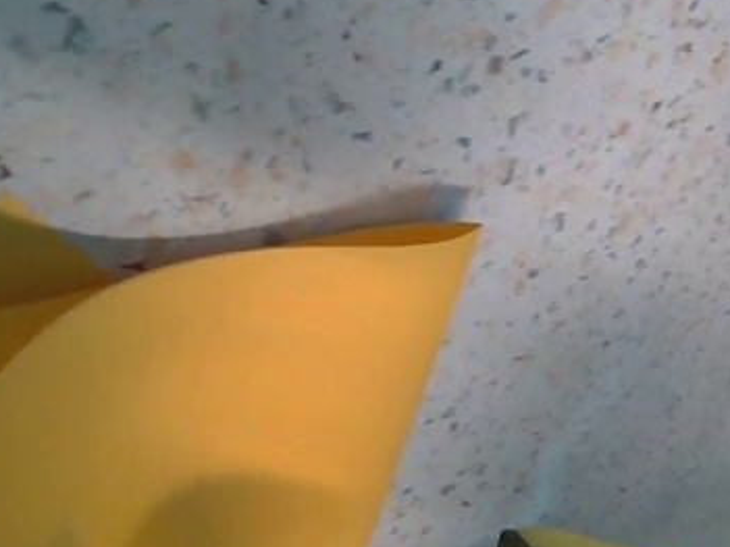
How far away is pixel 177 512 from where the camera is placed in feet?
0.36

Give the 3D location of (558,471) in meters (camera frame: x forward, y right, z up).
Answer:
(0.215, 0.049, -0.051)

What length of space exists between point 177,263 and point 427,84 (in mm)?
42

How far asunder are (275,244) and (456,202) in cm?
3.4

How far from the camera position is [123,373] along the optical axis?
8.9 cm

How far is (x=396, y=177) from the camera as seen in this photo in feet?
0.38

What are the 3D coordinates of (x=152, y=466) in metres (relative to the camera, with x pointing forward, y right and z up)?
(0.100, -0.027, -0.024)

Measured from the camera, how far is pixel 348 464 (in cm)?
13.9

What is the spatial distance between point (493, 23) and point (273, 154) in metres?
0.04

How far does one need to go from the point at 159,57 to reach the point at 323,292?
0.134ft

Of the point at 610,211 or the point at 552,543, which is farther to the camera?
the point at 610,211

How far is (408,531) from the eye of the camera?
0.18m

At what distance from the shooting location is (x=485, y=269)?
5.65 inches

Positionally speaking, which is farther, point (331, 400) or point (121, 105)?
point (331, 400)

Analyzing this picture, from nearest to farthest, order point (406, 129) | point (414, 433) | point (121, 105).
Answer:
point (121, 105)
point (406, 129)
point (414, 433)

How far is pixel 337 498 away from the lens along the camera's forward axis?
14.3cm

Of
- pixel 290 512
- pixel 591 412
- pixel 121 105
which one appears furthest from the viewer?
pixel 591 412

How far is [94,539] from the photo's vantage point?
0.294ft

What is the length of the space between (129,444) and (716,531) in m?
0.34

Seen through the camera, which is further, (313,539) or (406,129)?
(313,539)

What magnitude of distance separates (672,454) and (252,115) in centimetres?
21.8

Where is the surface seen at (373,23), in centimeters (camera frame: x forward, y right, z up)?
(10.0, 0.1, 3.1)

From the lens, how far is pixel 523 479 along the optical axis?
0.20m
